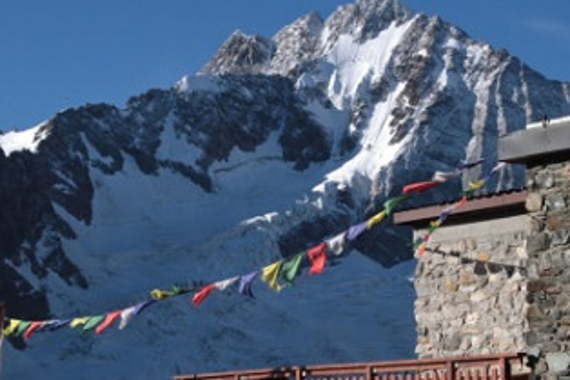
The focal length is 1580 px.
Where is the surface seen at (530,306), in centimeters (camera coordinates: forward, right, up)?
(1810, 284, -134)

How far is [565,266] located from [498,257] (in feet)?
22.5

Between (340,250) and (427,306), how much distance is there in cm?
185

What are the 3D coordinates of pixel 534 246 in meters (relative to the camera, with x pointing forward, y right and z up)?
(18.25, 2.90, -0.65)

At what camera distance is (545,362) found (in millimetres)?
17845

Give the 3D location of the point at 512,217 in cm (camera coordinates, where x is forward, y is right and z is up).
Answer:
(2461, 356, -42)

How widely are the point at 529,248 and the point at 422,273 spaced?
25.8 feet

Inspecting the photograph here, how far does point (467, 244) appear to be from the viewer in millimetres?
25336

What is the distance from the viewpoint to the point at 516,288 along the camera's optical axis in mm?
24219

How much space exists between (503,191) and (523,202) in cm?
65

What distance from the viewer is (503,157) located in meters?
18.4

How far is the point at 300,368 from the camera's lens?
22180 mm

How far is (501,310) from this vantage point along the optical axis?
964 inches

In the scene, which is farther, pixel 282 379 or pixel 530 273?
pixel 282 379

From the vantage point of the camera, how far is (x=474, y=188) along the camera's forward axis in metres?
25.4

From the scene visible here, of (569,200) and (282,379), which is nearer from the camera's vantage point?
(569,200)

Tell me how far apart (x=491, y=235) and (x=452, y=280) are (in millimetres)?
1156

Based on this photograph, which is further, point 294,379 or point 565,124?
point 294,379

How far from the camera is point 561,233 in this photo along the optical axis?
18.0 m

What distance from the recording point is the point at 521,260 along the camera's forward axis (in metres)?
24.2

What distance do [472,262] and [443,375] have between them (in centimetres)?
607
